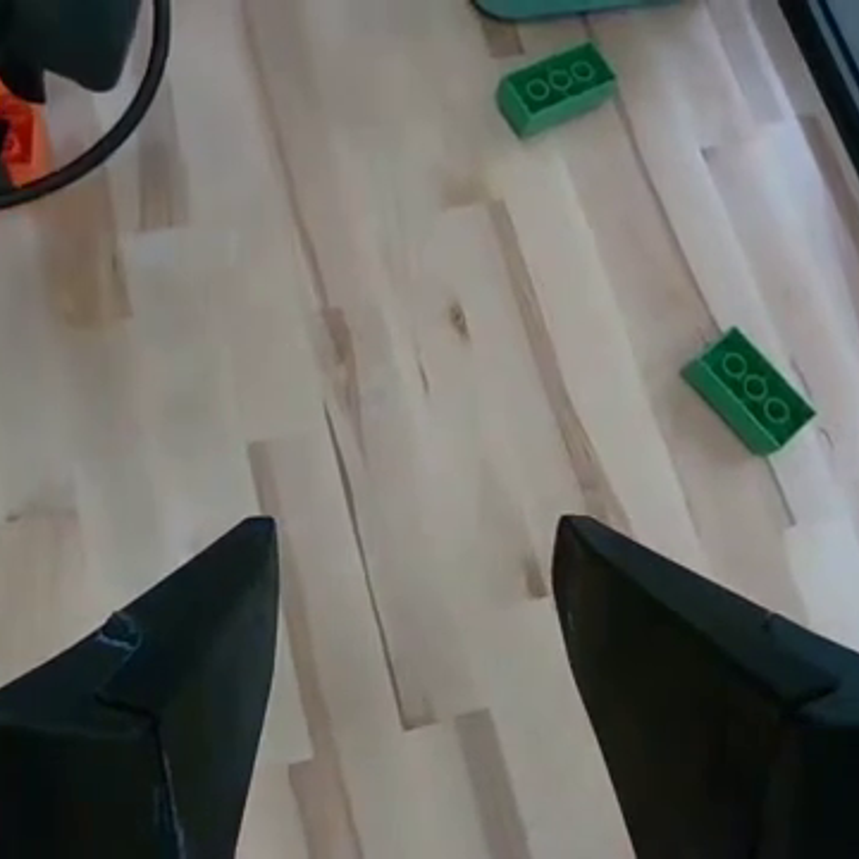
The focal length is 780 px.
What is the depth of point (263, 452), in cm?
40.0
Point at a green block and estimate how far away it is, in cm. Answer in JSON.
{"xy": [733, 378], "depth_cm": 41.3}
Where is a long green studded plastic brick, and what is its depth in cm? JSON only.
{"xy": [559, 87], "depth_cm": 45.1}
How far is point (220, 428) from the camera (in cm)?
40.1
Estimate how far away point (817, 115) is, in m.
0.490
